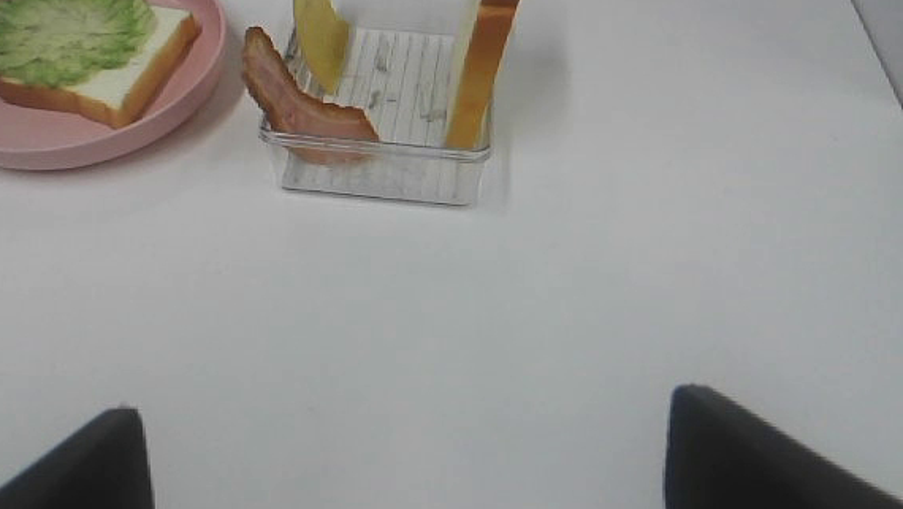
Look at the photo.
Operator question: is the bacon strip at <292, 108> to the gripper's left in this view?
yes
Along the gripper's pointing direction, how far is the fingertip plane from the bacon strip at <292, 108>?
The bacon strip at <292, 108> lies ahead of the gripper tips, along the gripper axis, by 368 millimeters.
